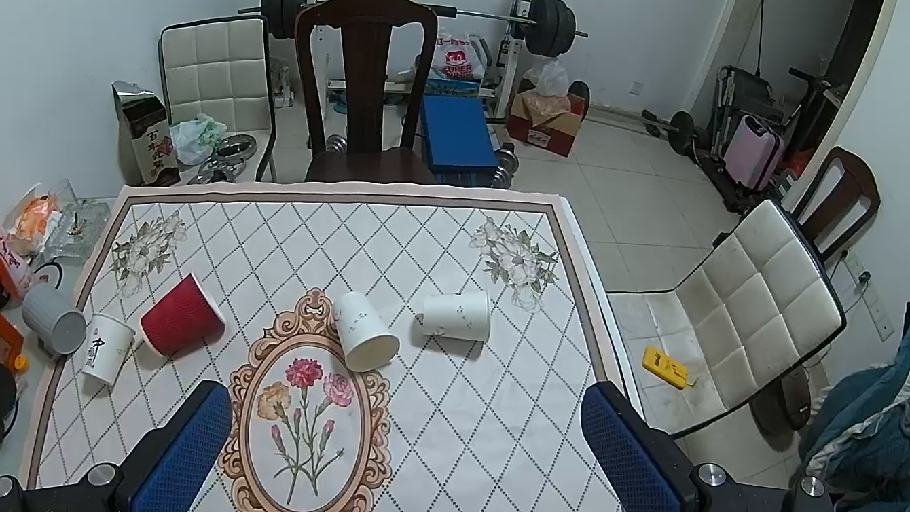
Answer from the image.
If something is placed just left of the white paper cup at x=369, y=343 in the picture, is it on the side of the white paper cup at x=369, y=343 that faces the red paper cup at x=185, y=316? Yes.
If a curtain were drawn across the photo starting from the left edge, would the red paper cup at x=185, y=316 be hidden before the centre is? Yes.
